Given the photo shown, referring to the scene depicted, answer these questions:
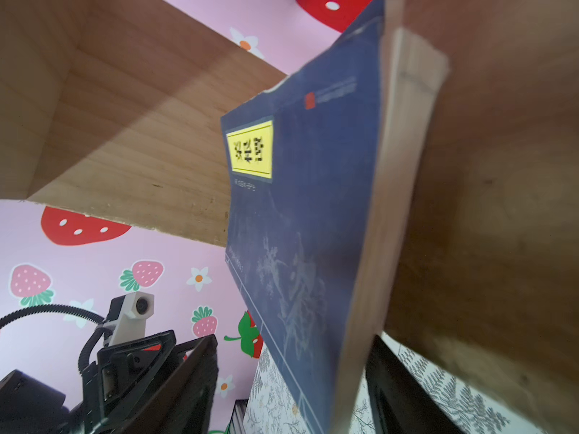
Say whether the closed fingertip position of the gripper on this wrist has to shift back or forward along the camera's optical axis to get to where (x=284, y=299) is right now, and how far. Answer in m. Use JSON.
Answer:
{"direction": "forward", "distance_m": 0.026}

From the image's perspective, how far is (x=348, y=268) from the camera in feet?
0.28

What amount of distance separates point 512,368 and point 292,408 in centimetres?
54.3

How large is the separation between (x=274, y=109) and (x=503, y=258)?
4.65 inches

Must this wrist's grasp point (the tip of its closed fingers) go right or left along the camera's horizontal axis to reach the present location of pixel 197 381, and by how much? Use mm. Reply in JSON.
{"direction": "left", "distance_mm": 30}

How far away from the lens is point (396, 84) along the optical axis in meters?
0.07

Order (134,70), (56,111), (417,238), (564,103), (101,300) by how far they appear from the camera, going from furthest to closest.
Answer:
(101,300) > (134,70) > (56,111) > (417,238) > (564,103)

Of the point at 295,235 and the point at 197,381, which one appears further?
the point at 295,235

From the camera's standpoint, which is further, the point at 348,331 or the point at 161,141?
the point at 161,141

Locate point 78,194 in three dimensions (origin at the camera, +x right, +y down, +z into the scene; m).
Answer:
(-0.184, -0.018, 0.213)

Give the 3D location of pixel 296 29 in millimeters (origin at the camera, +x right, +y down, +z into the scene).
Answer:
(10, -238, 326)

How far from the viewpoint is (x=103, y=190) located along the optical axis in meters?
0.22

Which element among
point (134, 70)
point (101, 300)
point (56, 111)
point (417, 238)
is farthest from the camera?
point (101, 300)

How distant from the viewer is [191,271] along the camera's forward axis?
2.164 feet

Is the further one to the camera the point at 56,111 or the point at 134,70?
the point at 134,70

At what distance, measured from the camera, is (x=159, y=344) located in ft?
0.78

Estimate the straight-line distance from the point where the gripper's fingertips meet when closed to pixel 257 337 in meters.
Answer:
0.73

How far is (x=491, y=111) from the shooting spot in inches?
3.54

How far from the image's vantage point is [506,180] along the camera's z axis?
0.08m

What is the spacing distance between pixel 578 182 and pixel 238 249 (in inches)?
7.29

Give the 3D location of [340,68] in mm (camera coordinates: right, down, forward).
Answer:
(18, -47, 83)

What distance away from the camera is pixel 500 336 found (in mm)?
74

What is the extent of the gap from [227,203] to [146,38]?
16.5cm

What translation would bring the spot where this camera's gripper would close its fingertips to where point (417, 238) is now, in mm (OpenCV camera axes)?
(54, -41, 10)

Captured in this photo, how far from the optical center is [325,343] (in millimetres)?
92

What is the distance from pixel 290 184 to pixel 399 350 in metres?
0.31

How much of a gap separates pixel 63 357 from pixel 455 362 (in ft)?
2.57
